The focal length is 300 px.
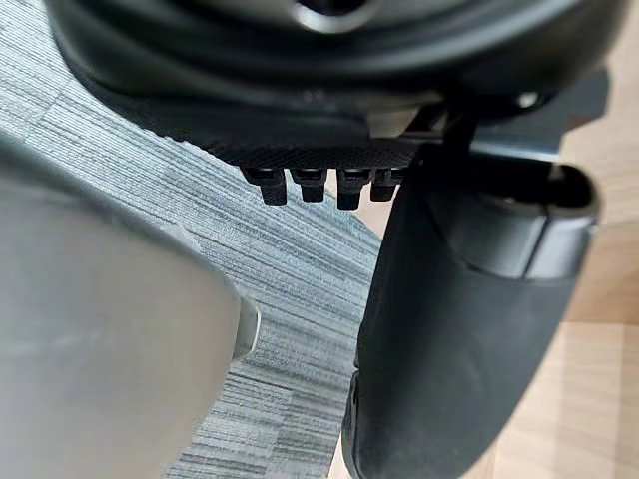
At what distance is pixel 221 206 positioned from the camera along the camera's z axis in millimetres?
497

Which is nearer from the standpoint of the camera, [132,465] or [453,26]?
[453,26]

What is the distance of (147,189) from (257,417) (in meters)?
0.397

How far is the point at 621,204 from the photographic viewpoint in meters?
0.309

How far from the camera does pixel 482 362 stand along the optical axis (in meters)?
0.048

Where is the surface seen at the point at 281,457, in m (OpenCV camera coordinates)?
(-0.087, 0.340, 0.500)

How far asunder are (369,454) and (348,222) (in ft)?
1.856

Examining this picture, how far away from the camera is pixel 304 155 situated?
0.229ft

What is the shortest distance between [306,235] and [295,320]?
0.160 meters

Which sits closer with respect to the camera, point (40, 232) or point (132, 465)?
point (40, 232)

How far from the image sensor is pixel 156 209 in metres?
0.449

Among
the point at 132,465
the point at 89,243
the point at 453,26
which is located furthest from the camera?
the point at 132,465

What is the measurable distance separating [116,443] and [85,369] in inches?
1.38

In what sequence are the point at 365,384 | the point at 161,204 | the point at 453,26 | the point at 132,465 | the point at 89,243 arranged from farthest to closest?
the point at 161,204
the point at 132,465
the point at 89,243
the point at 365,384
the point at 453,26

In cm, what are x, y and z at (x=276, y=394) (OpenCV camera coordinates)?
(-9.7, 23.9, 50.8)

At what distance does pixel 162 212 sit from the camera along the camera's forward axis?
1.485ft

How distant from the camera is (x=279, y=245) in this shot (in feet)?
1.768

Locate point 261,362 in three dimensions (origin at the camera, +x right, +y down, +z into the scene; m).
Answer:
(-0.121, 0.182, 0.501)

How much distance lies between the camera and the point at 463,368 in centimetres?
4.9

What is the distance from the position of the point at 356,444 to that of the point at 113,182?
499 mm

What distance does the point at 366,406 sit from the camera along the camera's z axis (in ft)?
0.208

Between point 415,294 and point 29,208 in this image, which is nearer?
point 415,294

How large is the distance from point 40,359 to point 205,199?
441 millimetres
